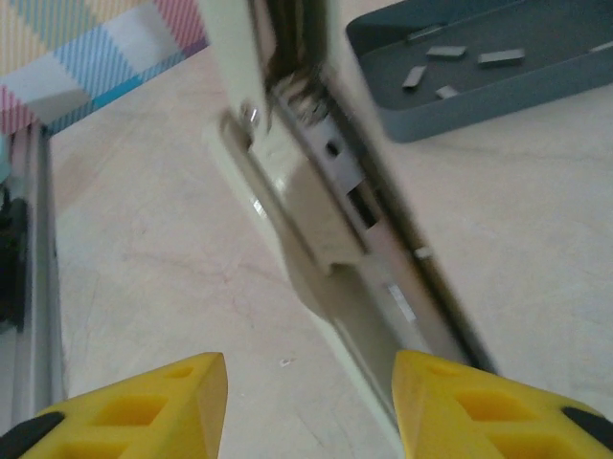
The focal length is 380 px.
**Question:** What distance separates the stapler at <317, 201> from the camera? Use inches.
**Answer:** 3 inches

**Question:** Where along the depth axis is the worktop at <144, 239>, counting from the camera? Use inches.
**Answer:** 14 inches

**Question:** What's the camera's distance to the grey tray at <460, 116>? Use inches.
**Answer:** 12 inches

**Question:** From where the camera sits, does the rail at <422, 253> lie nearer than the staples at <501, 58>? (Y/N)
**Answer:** Y

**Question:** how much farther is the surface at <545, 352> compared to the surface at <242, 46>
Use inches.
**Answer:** 5 inches

